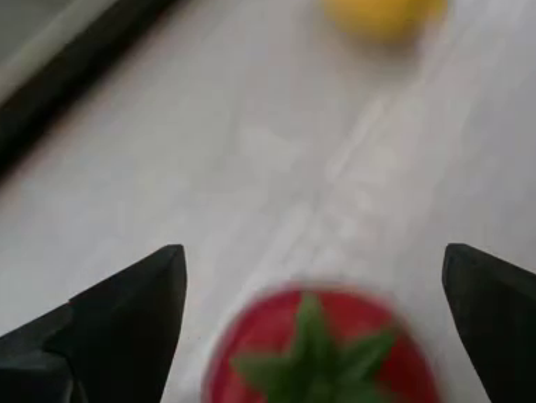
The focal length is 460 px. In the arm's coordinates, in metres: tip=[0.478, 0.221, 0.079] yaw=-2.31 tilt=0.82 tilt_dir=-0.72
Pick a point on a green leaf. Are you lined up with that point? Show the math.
Green leaf: at (366, 351)
Where the gripper would land if lowered straight down: (304, 324)
Gap right in the image ≈ 0.013 m
Gap up in the image ≈ -0.018 m
Image right, in the arm's axes = (cos(yaw), sin(yaw)) = (cos(-2.31), sin(-2.31)) = (-0.674, -0.739)
Image up, in the arm's axes = (-sin(yaw), cos(yaw)) = (0.739, -0.674)
Move = gap right × image right + gap up × image up = 0.013 × (-0.674, -0.739) + (-0.018) × (0.739, -0.674) = (-0.022, 0.003) m
Target = tip + move = (0.478, 0.221) + (-0.022, 0.003) = (0.456, 0.224) m
Distance to move = √((-0.022)² + 0.003²) = 0.022 m
Lined up (within 0.02 m)? 0.022 ≥ 0.02, so no
